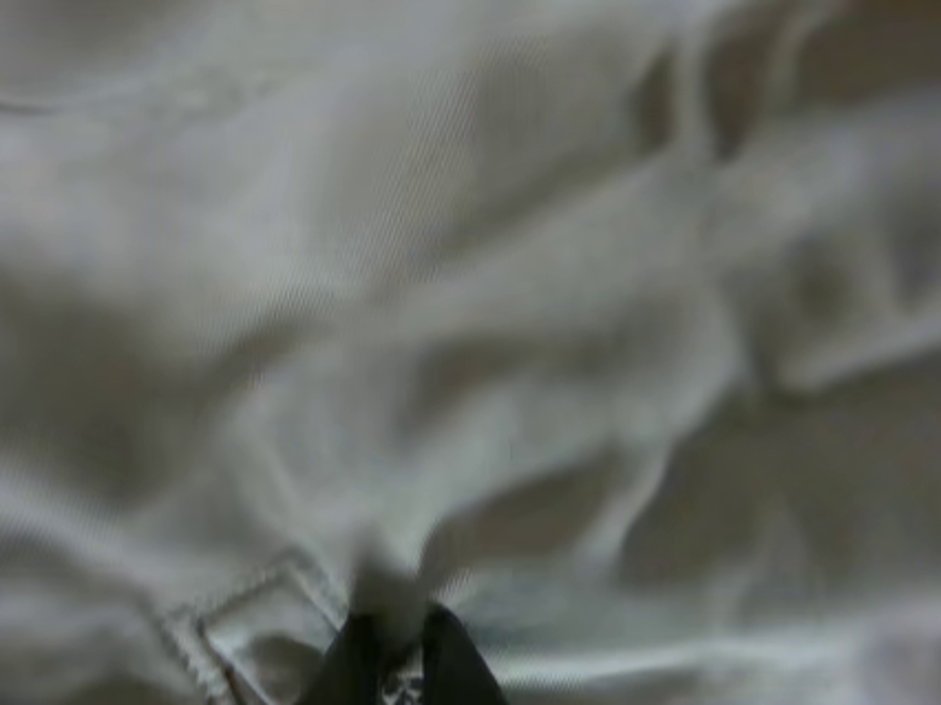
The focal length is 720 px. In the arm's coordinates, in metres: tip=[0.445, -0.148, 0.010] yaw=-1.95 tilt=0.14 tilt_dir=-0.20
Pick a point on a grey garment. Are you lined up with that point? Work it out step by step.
Grey garment: at (257, 317)
Where the gripper would land: (403, 617)
Gap right in the picture ≈ -0.020 m
Gap up in the picture ≈ 0.042 m
Picture right, in the arm's axes = (cos(yaw), sin(yaw)) = (cos(-1.95), sin(-1.95)) = (-0.370, -0.929)
Picture up, in the arm's axes = (-sin(yaw), cos(yaw)) = (0.929, -0.370)
Move = gap right × picture right + gap up × picture up = -0.020 × (-0.370, -0.929) + 0.042 × (0.929, -0.370) = (0.046, 0.003) m
Goal = tip + move = (0.445, -0.148) + (0.046, 0.003) = (0.491, -0.145) m
Length of the move = √(0.046² + 0.003²) = 0.046 m
Lined up (within 0.02 m)? 0.046 ≥ 0.02, so no
